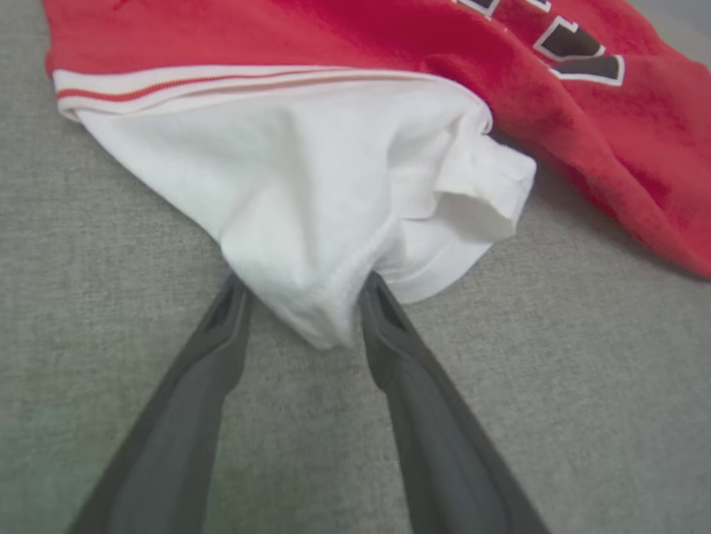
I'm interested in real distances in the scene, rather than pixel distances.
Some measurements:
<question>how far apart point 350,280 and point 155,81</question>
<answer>94 millimeters</answer>
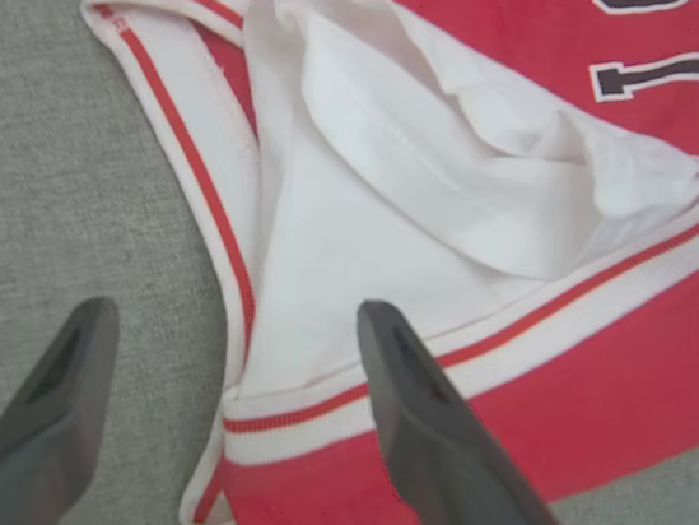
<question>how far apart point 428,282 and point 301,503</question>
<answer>64 millimeters</answer>
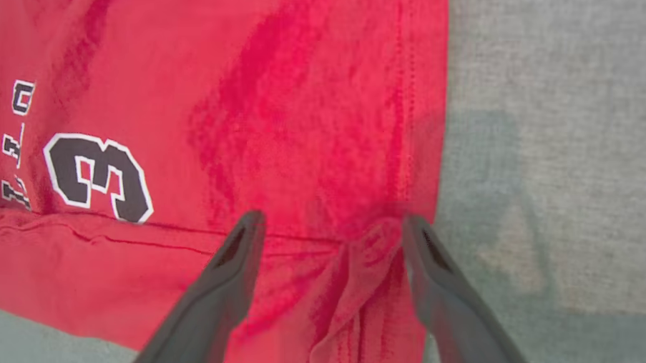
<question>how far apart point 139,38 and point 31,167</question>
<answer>119 millimeters</answer>
